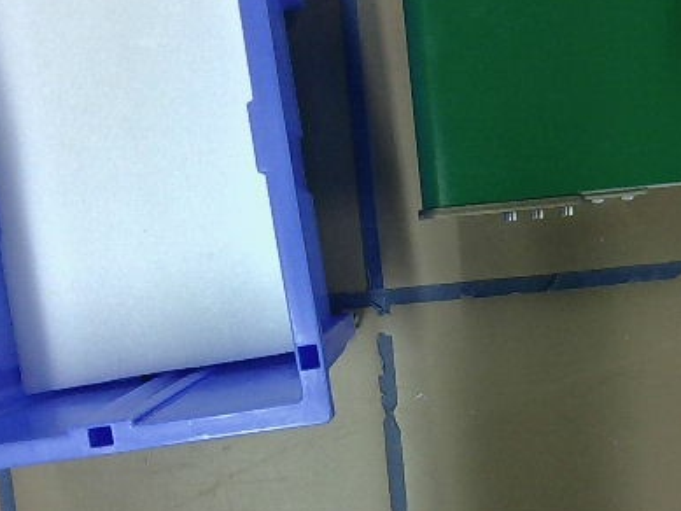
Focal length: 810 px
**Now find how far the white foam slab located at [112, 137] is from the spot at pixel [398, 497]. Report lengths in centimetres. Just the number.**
26.3

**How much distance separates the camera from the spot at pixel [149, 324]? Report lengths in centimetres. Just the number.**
45.3

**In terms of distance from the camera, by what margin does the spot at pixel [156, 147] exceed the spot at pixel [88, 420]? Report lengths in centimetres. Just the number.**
8.1

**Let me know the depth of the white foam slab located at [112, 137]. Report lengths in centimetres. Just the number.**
45.5

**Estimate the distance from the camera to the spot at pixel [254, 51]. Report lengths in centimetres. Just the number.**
34.7

